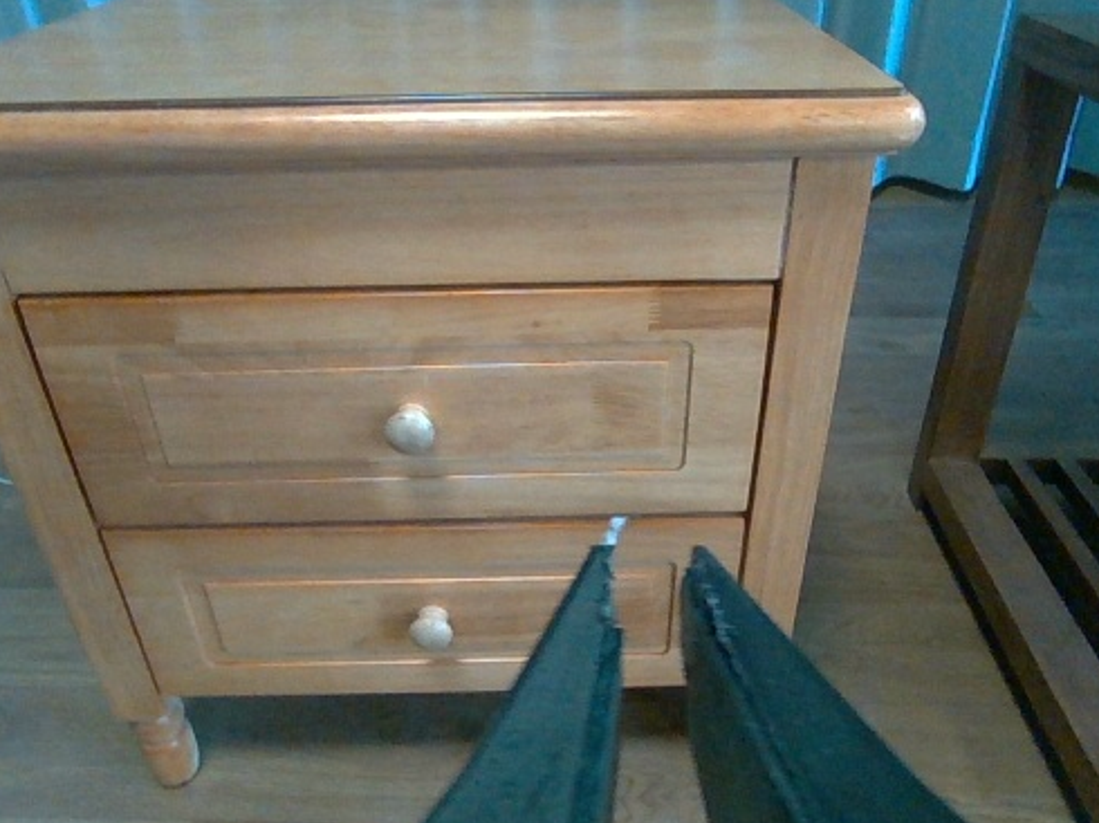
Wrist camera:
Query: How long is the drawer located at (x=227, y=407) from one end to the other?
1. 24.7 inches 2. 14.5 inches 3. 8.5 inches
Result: 2.
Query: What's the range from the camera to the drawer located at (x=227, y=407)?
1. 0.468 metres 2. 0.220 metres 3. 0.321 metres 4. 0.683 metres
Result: 1.
